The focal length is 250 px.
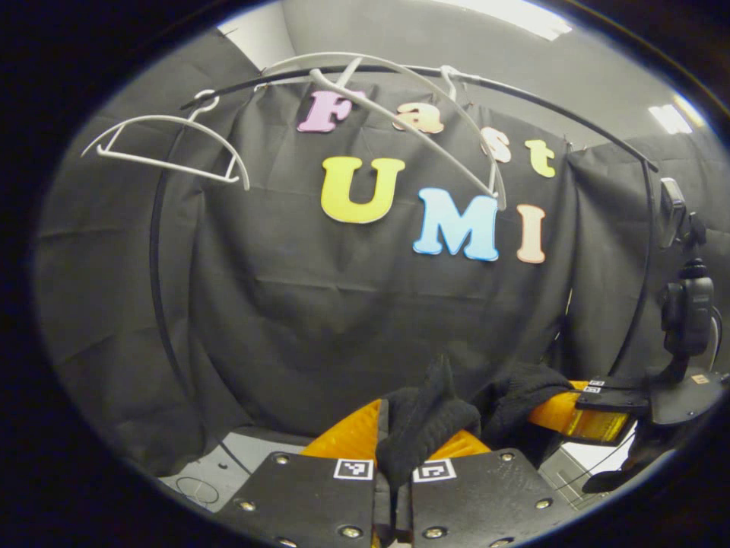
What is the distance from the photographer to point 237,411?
33.34 inches

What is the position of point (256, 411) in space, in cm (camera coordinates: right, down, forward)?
(-51.1, 68.9, 85.3)

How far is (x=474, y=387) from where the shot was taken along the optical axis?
2.645 ft

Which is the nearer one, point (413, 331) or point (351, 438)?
point (351, 438)

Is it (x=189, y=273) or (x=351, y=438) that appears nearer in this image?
(x=351, y=438)

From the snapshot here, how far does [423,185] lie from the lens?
0.856m

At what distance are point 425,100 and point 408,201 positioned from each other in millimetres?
674

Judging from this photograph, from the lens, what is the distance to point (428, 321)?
825 mm

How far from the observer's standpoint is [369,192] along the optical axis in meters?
0.873

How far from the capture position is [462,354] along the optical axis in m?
0.818

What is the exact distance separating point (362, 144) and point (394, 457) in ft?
3.478

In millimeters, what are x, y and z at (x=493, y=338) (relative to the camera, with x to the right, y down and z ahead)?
(493, 287, 821)

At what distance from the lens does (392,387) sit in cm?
82.1

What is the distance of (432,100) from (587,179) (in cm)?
88.3

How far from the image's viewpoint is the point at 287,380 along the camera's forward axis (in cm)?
83.3

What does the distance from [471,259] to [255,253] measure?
790 mm
